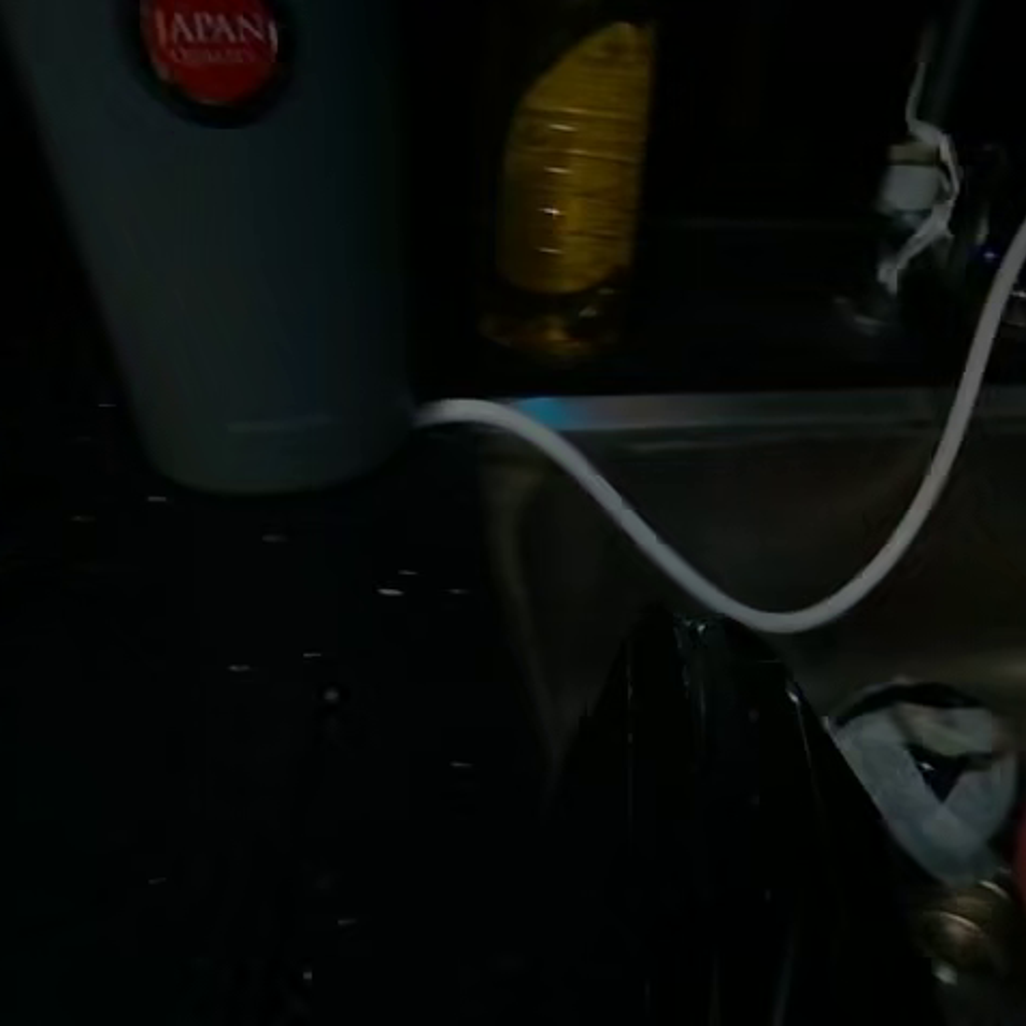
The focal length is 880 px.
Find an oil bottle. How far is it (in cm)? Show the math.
Location: (571, 57)
Edge pixels: (486, 175), (639, 179)
Size in the image = √((639 - 486)² + (179 - 175)²) = 153 px
Physical size ≈ 7.7 cm
Distance = focal length × physical size / size in the image = 880 × 7.7 / 153 = 44.3 cm
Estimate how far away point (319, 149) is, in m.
0.272
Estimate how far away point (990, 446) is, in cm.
51.1
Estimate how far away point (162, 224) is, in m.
0.270
